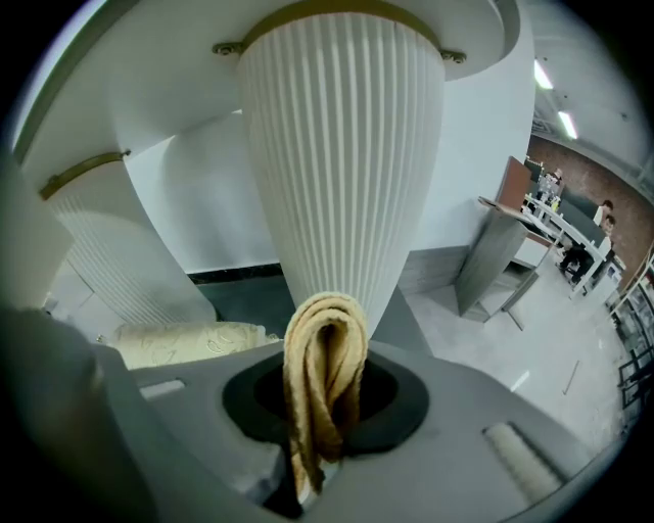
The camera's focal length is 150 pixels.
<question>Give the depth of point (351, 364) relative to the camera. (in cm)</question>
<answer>7.3</answer>
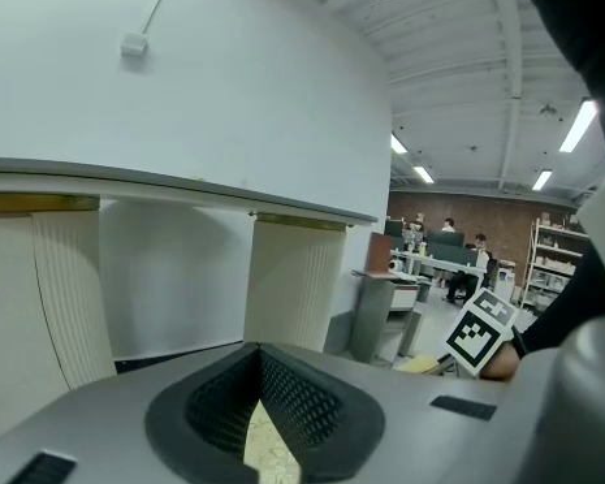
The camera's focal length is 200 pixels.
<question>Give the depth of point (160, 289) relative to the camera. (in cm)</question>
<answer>60.4</answer>
